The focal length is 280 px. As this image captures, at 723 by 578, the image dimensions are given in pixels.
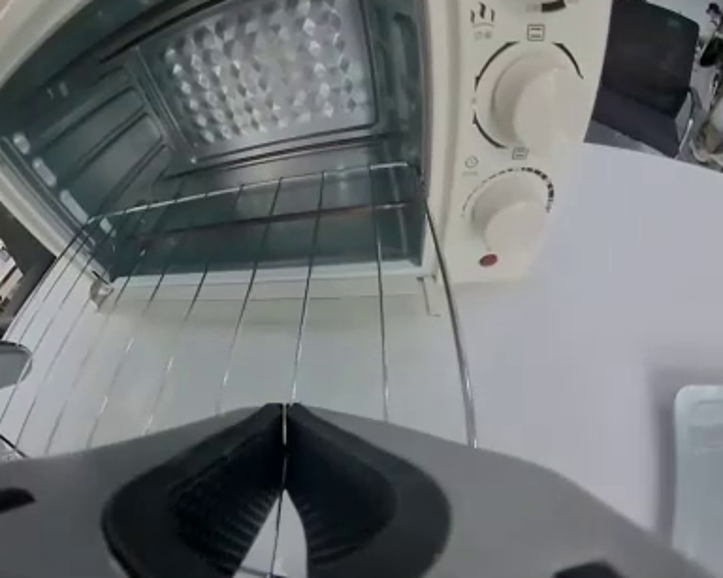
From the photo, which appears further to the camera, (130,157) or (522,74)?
(130,157)

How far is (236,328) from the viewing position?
22.0cm

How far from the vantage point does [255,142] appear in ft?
1.152

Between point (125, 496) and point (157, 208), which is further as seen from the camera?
point (157, 208)

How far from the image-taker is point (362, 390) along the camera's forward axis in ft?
0.647

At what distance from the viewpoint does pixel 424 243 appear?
0.646 feet

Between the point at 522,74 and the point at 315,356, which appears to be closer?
the point at 522,74

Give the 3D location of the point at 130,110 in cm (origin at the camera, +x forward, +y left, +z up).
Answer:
(23.4, 27.7, 22.7)

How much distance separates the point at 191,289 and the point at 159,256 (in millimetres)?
70

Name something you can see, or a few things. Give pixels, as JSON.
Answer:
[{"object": "cream toaster oven", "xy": [535, 76]}, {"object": "thin silver wire rack", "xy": [298, 292]}]

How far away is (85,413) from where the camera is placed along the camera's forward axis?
0.170 meters

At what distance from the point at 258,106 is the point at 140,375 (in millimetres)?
348

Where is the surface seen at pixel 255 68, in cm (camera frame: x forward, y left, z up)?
(26.7, 11.5, 26.8)

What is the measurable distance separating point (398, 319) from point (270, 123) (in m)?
0.304

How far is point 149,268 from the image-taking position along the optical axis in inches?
9.58

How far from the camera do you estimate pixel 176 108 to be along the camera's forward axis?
29.0 cm

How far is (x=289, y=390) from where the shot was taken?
19.5cm
